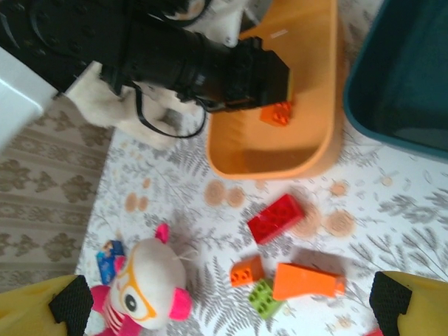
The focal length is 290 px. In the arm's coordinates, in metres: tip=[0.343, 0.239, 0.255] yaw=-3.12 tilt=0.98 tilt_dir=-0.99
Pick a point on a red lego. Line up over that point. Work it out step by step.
Red lego: at (282, 214)
Where the gripper would land: (387, 280)
Offset right in the picture ≈ -0.093 m
Offset up in the picture ≈ 0.073 m
Picture right, in the arm's axes = (cos(yaw), sin(yaw)) = (cos(-3.12), sin(-3.12)) = (-1.000, -0.022)
Picture up, in the arm's axes = (-sin(yaw), cos(yaw)) = (0.022, -1.000)
Move = offset right × picture right + offset up × picture up = -0.093 × (-1.000, -0.022) + 0.073 × (0.022, -1.000) = (0.095, -0.071) m
New position = tip + move = (0.343, 0.239) + (0.095, -0.071) = (0.438, 0.168) m
Distance to move = √(0.095² + (-0.071)²) = 0.119 m
Lined up before the move (within 0.02 m)? 0.119 ≥ 0.02, so no
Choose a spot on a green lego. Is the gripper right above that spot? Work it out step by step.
Green lego: at (260, 298)
Where the gripper would land: (387, 280)
Offset right in the picture ≈ -0.130 m
Offset up in the picture ≈ -0.017 m
Picture right, in the arm's axes = (cos(yaw), sin(yaw)) = (cos(-3.12), sin(-3.12)) = (-1.000, -0.022)
Picture up, in the arm's axes = (-sin(yaw), cos(yaw)) = (0.022, -1.000)
Move = offset right × picture right + offset up × picture up = -0.130 × (-1.000, -0.022) + (-0.017) × (0.022, -1.000) = (0.130, 0.020) m
New position = tip + move = (0.343, 0.239) + (0.130, 0.020) = (0.473, 0.259) m
Distance to move = √(0.130² + 0.020²) = 0.132 m
Lined up (within 0.02 m)? 0.132 ≥ 0.02, so no
